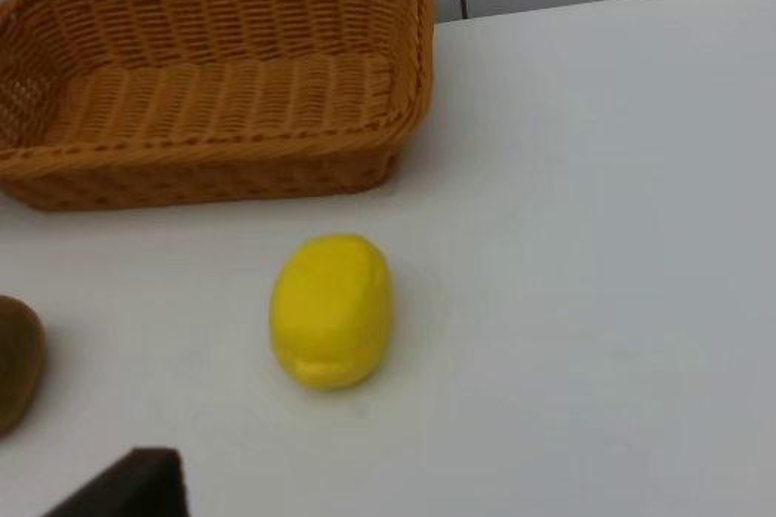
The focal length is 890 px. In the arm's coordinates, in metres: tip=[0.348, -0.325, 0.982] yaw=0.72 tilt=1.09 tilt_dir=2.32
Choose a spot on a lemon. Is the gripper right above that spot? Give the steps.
Lemon: at (330, 310)
Going straight down, the gripper lands: below the image
Error right in the image: about -0.085 m
Error up in the image: about 0.198 m
Image right, in the arm's axes = (cos(yaw), sin(yaw)) = (cos(0.72), sin(0.72)) = (0.752, 0.659)
Image up, in the arm's axes = (-sin(yaw), cos(yaw)) = (-0.659, 0.752)
Move = error right * image right + error up * image up = -0.085 * (0.752, 0.659) + 0.198 * (-0.659, 0.752) = (-0.194, 0.093) m
Target = tip + move = (0.348, -0.325) + (-0.194, 0.093) = (0.154, -0.232) m
Length of the move = sqrt((-0.194)^2 + 0.093^2) = 0.215 m
Lined up (within 0.02 m)? 0.215 >= 0.02, so no
